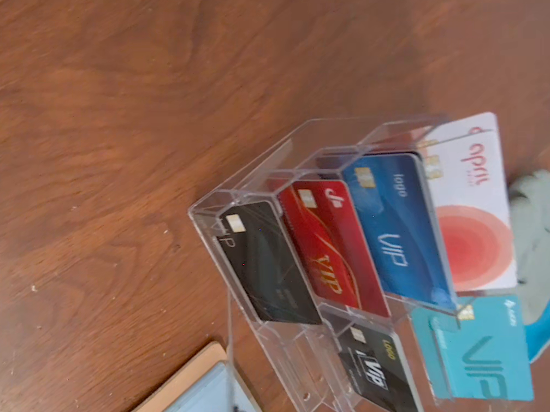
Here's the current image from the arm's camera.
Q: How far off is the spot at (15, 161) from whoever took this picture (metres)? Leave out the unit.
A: 0.164
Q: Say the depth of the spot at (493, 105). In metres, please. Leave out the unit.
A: 0.373
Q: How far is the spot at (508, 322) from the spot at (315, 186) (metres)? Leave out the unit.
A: 0.135
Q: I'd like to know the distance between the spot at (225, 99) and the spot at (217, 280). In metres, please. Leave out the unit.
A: 0.107
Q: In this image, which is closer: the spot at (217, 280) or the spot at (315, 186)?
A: spot at (315, 186)
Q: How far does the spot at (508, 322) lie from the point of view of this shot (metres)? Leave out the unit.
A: 0.226
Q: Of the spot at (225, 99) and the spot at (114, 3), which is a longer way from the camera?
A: spot at (225, 99)
